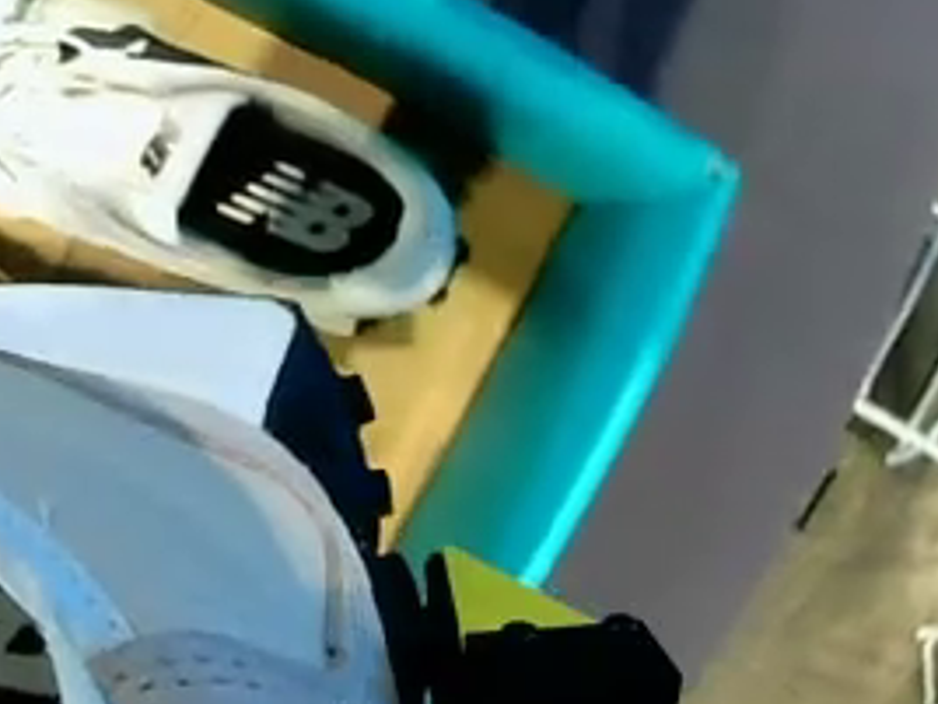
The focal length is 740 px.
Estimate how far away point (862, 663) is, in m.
1.34
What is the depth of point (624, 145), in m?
0.25
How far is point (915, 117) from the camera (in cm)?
39.0
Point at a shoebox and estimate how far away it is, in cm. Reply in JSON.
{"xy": [512, 383], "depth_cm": 32.9}
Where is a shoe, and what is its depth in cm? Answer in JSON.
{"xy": [40, 96], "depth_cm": 24.6}
